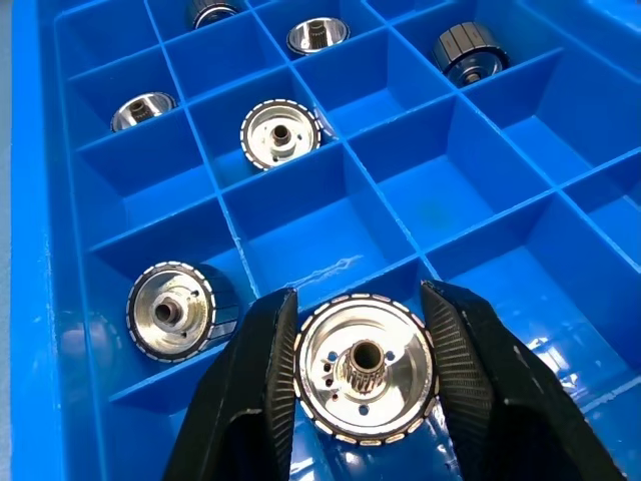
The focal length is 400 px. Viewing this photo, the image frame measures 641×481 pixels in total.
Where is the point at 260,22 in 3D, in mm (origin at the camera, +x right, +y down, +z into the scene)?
(-32, -117, 206)

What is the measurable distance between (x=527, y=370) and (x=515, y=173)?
9.8 cm

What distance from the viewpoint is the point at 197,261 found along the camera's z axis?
16.9cm

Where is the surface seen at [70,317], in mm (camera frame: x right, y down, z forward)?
(-74, 22, 115)

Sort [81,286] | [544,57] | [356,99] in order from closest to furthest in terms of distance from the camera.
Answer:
[81,286], [544,57], [356,99]

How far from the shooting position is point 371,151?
0.17 meters

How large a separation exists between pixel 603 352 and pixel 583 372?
0.01 m

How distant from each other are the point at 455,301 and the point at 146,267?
0.400ft

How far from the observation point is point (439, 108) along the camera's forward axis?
0.16 metres

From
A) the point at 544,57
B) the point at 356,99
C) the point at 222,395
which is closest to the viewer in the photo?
the point at 222,395

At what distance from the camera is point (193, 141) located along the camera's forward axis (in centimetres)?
18.9

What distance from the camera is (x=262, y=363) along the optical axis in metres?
0.07

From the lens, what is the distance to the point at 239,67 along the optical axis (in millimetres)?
223

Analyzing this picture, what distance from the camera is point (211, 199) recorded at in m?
0.15

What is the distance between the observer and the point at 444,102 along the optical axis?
16.0 centimetres

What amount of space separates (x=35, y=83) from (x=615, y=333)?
24.7 cm

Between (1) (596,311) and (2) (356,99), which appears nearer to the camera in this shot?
(1) (596,311)

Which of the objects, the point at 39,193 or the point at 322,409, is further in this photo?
the point at 39,193

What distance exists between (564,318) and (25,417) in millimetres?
169

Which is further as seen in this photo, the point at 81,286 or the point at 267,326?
the point at 81,286

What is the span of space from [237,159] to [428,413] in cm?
15.0

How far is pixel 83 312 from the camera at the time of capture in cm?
12.2

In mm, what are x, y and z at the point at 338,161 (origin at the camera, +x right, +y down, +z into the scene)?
(7, -33, 160)
